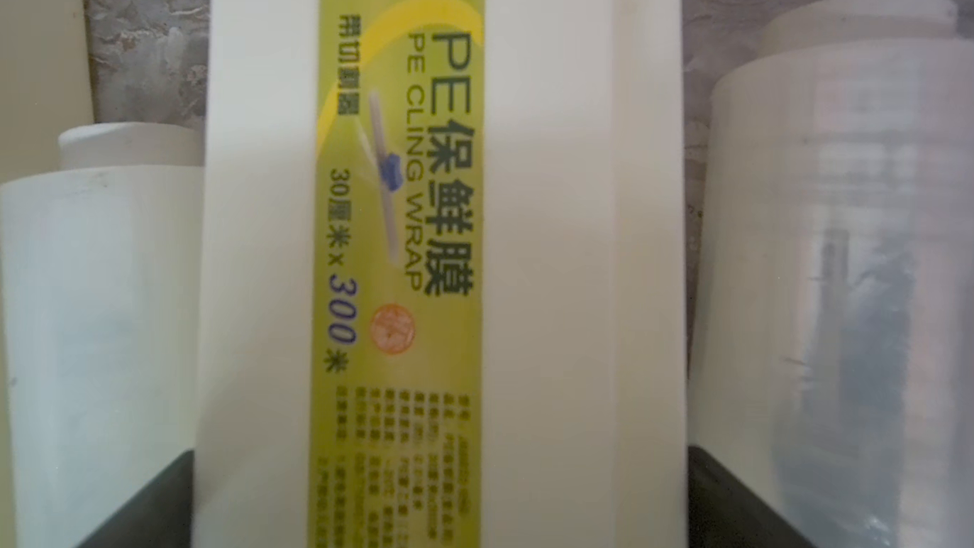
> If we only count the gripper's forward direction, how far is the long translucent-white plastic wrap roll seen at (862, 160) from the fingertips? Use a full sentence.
The along-axis distance from the fingertips to the long translucent-white plastic wrap roll seen at (862, 160) works out to 4.1 centimetres.
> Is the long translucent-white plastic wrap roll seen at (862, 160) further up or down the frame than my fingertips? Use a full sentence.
In the frame, the long translucent-white plastic wrap roll seen at (862, 160) appears further up.
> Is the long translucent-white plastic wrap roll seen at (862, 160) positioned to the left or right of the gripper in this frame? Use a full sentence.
From the hand's current position, the long translucent-white plastic wrap roll seen at (862, 160) is to the right.
